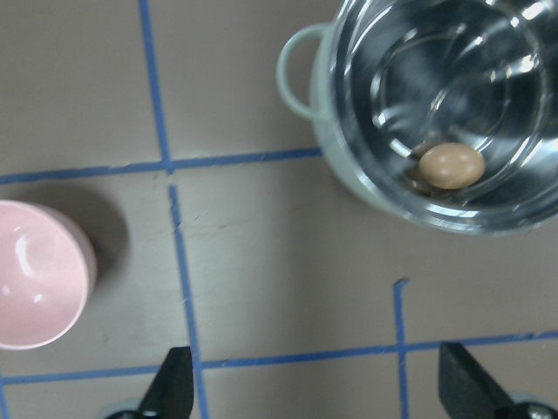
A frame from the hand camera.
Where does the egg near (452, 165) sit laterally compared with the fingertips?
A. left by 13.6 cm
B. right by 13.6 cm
B

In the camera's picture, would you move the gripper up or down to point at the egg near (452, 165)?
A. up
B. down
A

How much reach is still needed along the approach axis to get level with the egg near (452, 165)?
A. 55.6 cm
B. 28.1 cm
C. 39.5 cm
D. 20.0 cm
D

